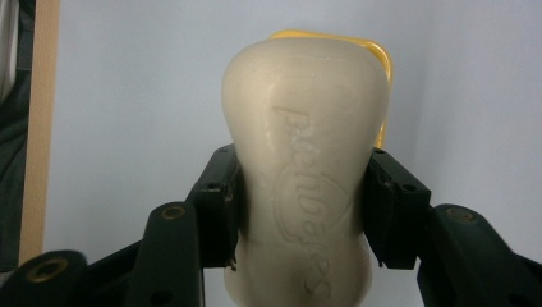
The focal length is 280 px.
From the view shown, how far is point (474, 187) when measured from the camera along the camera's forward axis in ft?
0.766

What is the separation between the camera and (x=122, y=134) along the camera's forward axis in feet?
0.722

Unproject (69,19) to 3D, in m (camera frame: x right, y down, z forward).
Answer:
(-0.155, -0.103, 0.212)

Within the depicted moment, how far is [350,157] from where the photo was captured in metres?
0.068

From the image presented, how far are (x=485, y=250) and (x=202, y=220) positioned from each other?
60 mm

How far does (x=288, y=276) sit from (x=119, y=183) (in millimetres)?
197

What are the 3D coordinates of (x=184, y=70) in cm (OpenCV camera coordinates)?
(-6.7, -6.5, 21.8)

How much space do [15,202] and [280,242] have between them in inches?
12.60

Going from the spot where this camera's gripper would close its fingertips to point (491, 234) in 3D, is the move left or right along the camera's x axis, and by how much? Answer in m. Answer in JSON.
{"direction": "right", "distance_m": 0.039}

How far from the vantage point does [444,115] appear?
0.748 ft

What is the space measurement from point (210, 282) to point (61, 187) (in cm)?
14.2

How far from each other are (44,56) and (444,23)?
1.089 ft

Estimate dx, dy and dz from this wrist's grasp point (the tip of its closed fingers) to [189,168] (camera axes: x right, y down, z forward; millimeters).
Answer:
(-74, 6, 111)

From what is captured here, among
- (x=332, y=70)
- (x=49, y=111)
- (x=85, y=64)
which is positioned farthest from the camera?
(x=49, y=111)

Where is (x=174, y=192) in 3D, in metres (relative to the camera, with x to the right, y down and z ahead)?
(-0.078, 0.032, 0.225)

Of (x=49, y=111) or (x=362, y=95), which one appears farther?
(x=49, y=111)

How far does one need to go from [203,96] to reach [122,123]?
6.8 centimetres

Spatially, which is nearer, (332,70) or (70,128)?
(332,70)

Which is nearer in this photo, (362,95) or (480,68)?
(362,95)

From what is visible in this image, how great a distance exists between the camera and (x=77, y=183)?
22.2 cm

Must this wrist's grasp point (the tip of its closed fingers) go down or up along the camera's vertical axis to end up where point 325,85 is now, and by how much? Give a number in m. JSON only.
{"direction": "up", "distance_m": 0.022}

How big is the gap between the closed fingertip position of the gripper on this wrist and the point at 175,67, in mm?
153

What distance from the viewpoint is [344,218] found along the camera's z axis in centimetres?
7.1

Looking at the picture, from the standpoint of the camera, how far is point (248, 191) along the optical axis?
0.073m

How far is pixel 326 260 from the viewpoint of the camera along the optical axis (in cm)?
7.0

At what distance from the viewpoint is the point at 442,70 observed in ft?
0.738

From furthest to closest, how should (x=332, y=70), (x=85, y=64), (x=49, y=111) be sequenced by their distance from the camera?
(x=49, y=111) → (x=85, y=64) → (x=332, y=70)
